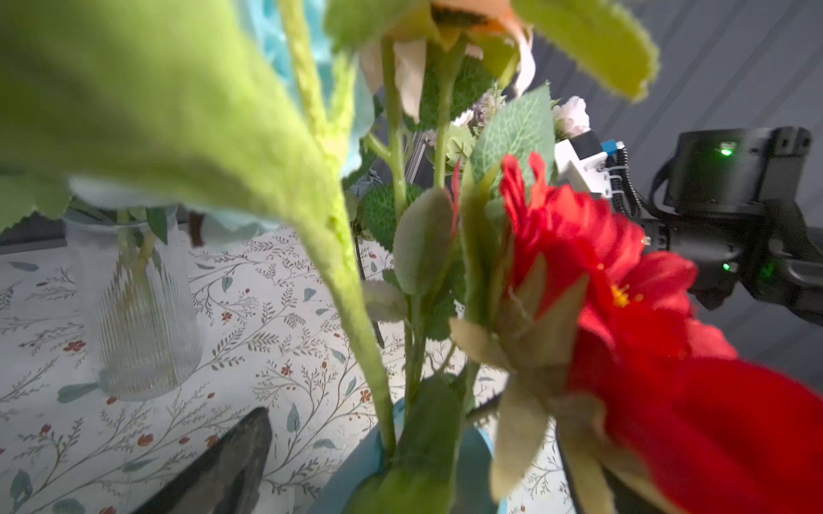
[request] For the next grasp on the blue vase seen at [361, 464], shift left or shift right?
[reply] Left
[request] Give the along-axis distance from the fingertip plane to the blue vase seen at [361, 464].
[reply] 2.0 centimetres
